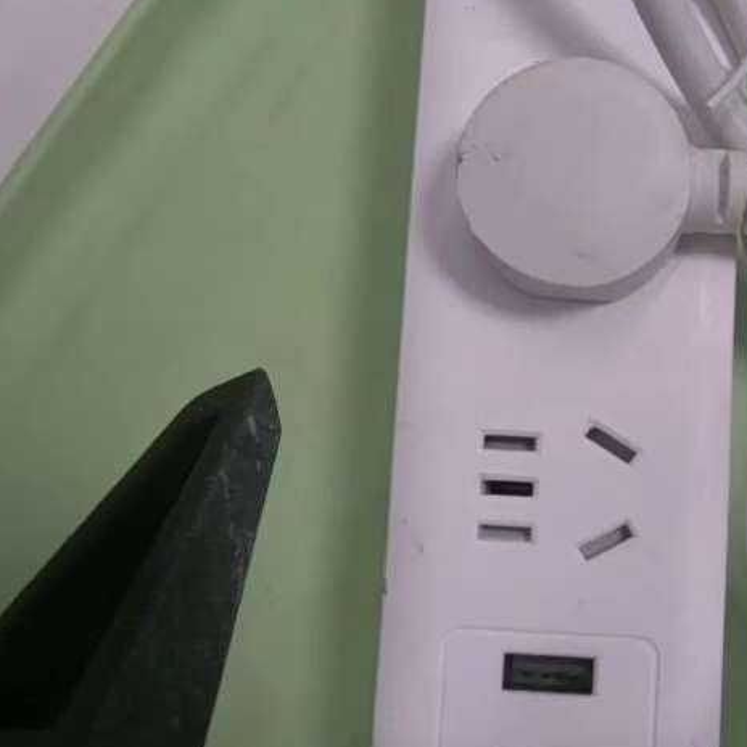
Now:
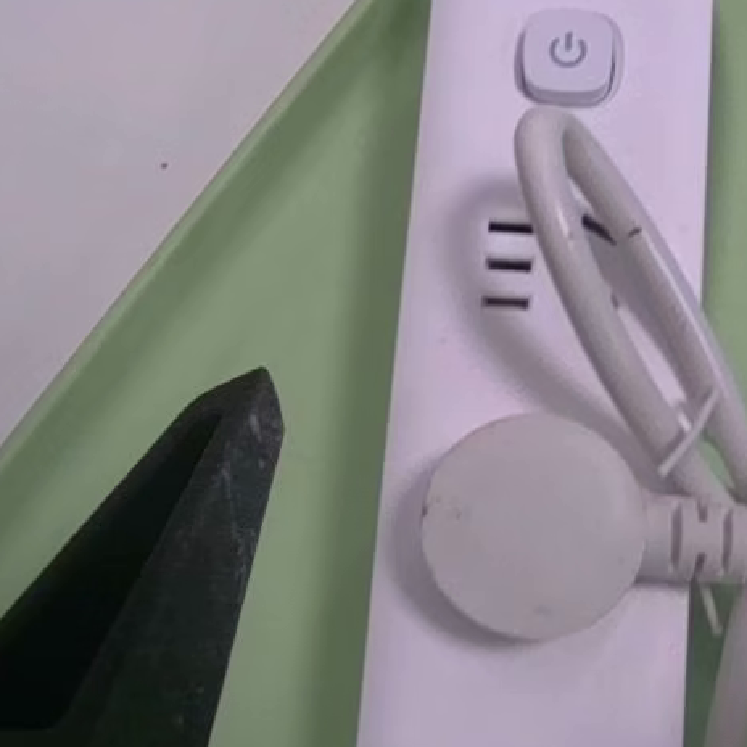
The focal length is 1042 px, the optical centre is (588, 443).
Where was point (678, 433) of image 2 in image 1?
[724, 76]
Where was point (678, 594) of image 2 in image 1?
[724, 264]
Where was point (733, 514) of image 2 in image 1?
out of view
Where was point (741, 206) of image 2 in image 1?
out of view
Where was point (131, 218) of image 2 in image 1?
out of view
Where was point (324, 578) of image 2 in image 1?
[357, 292]
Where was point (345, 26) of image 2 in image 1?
out of view
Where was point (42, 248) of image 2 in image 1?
out of view
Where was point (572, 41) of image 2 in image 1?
out of view
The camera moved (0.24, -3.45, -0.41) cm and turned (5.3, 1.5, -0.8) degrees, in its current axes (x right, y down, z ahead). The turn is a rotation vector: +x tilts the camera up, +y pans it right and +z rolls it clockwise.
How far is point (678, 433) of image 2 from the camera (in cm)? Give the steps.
In image 1: (724, 76)
Lens distortion: small
Corrected for the turn = (724, 76) rotated by (-5.3, -1.5, 0.8) degrees = (697, 184)
Disparity in y = 184 - 433 = -249 px
Pixels from centre = 184 - 443 = -259 px
Depth = (focal length · move down - pixels from centre · move ahead) / disparity = (1042 · (-3.45) - (-259) · (-0.41)) / (-249) = (-3594.9 - 106.19) / (-249) = -3701.09 / (-249) = 14.9 cm
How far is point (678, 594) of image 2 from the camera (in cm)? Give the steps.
In image 1: (724, 264)
Lens distortion: small
Corrected for the turn = (724, 264) rotated by (-5.3, -1.5, 0.8) degrees = (697, 364)
Disparity in y = 364 - 594 = -230 px
Pixels from centre = 364 - 443 = -79 px
Depth = (focal length · move down - pixels from centre · move ahead) / disparity = (1042 · (-3.45) - (-79) · (-0.41)) / (-230) = (-3594.9 - 32.39) / (-230) = -3627.29 / (-230) = 15.8 cm
